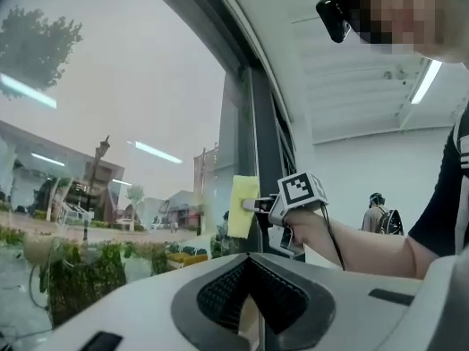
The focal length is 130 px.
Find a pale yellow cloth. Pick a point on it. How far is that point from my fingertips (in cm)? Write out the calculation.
Where the fingertips would meet: pixel (253, 251), depth: about 11.0 cm
Pale yellow cloth: pixel (246, 186), depth: about 35.2 cm
Forward = object depth - fingertip depth = 35.2 - 11.0 = 24.2 cm
Right of the fingertips: about -0.2 cm
Down from the fingertips: about -6.1 cm
Total distance = sqrt(forward^2 + right^2 + down^2) = sqrt(24.2^2 + (-0.2)^2 + (-6.1)^2) = 25.0 cm
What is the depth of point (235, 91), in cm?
86.8
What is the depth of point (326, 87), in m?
1.383
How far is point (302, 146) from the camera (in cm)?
155.3
